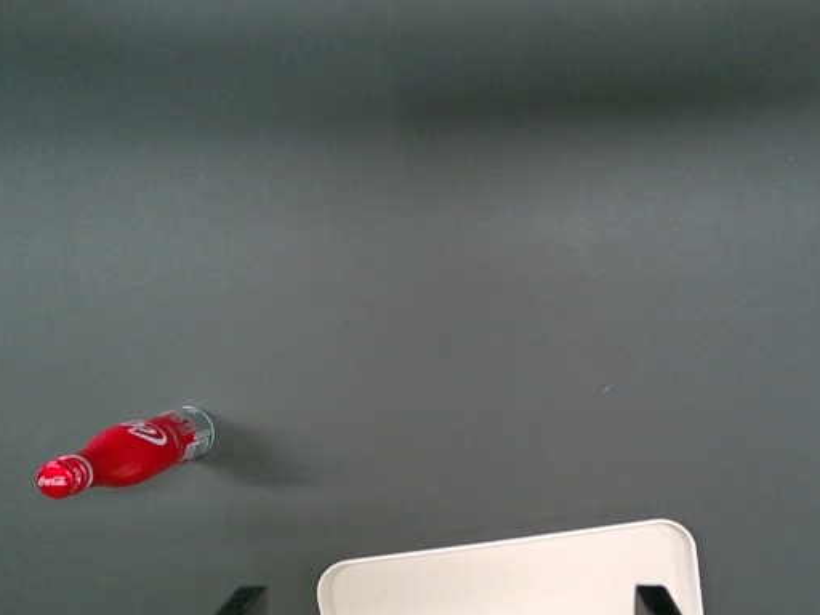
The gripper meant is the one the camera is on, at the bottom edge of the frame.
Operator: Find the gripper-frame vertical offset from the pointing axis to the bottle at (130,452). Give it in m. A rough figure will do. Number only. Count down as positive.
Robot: 0.05
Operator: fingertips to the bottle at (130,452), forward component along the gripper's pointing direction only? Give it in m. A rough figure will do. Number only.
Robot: 0.34
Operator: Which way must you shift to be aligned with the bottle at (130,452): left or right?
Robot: left
